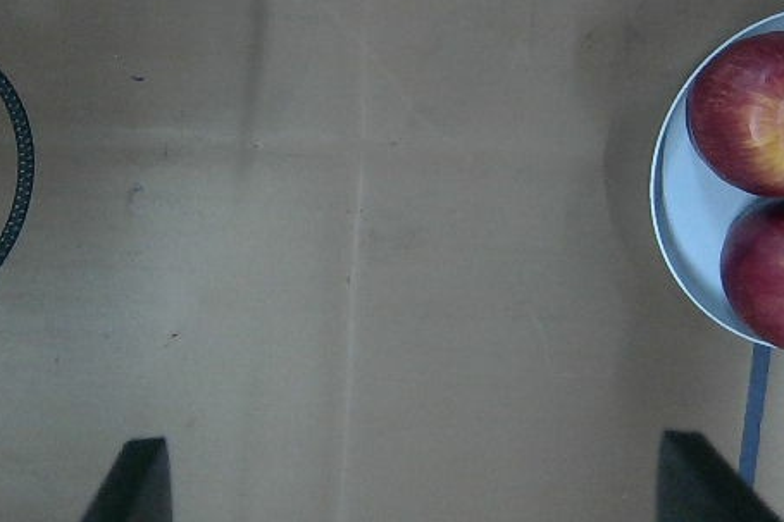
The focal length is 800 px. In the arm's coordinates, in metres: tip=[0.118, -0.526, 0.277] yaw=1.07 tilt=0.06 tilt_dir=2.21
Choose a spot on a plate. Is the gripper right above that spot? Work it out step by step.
Plate: at (696, 207)
Where the gripper would land: (364, 246)
Gap right in the image ≈ 0.177 m
Gap up in the image ≈ 0.019 m
Image right, in the arm's axes = (cos(yaw), sin(yaw)) = (cos(1.07), sin(1.07)) = (0.480, 0.877)
Image up, in the arm's axes = (-sin(yaw), cos(yaw)) = (-0.877, 0.480)
Move = gap right × image right + gap up × image up = 0.177 × (0.480, 0.877) + 0.019 × (-0.877, 0.480) = (0.068, 0.164) m
Target = tip + move = (0.118, -0.526) + (0.068, 0.164) = (0.186, -0.362) m
Length of the move = √(0.068² + 0.164²) = 0.178 m
Lined up (within 0.02 m)? 0.178 ≥ 0.02, so no
